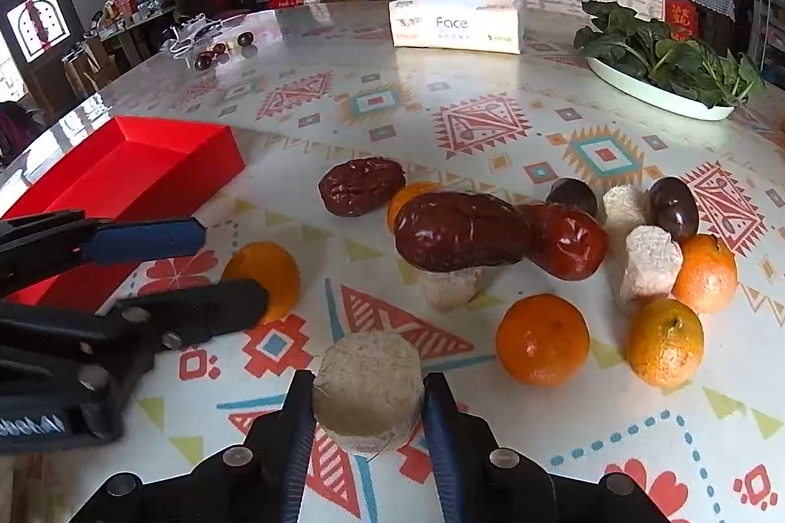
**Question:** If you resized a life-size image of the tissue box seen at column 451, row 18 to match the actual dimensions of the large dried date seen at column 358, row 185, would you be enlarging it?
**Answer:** no

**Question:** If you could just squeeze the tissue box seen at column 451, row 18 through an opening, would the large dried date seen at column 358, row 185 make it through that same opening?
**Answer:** yes

